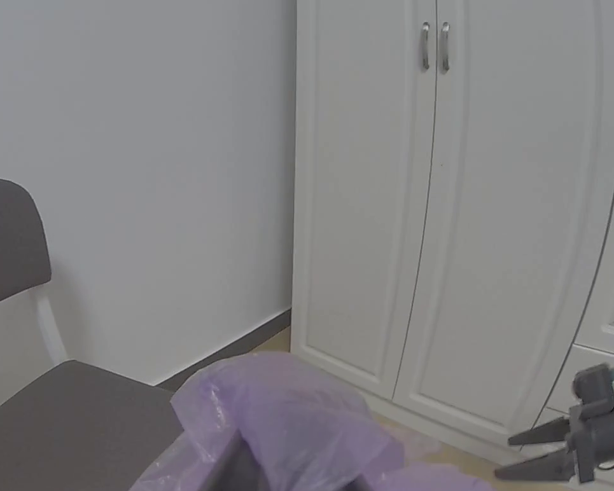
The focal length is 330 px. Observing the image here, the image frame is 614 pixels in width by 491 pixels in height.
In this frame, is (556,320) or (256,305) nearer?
(556,320)

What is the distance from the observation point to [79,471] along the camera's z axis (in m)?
0.320

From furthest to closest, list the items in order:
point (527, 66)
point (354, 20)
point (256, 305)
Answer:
point (256, 305) > point (354, 20) > point (527, 66)

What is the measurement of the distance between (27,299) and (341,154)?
33.45 inches

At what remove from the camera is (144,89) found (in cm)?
72.3

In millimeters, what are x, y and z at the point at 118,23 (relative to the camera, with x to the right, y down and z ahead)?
(-446, -535, 615)

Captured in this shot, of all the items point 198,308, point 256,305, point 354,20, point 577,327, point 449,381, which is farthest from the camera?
point 256,305

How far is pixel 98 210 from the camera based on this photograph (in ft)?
2.297

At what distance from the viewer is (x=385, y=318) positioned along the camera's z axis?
0.892 meters

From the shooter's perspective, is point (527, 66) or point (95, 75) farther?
point (95, 75)

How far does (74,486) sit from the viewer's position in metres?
0.296

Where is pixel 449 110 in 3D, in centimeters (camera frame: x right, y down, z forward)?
(31.8, -29.2, 66.7)

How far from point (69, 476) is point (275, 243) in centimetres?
104.0

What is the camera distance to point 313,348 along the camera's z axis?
1.081 metres

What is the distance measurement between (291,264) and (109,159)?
0.870 m

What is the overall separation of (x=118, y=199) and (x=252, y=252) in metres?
0.545

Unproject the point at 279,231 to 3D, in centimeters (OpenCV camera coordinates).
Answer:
(-10.6, -5.6, 129.0)

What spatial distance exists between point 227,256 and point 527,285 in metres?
0.872

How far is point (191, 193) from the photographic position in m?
0.923

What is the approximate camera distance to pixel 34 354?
614mm

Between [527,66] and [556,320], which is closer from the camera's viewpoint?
[527,66]

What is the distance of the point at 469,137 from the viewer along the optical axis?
65.8cm

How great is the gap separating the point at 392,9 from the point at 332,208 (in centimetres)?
53.3
